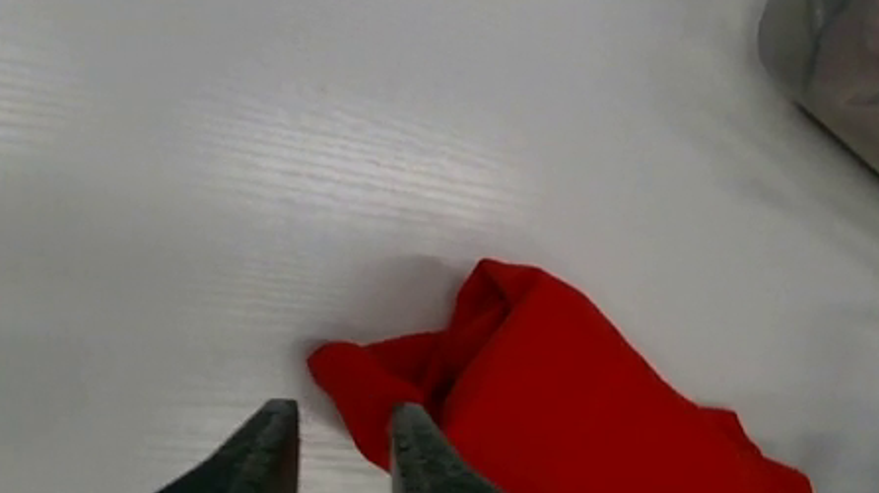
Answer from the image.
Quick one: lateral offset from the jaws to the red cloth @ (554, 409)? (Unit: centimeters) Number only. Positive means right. 7.7
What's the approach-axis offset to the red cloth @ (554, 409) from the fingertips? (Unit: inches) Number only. 3.3
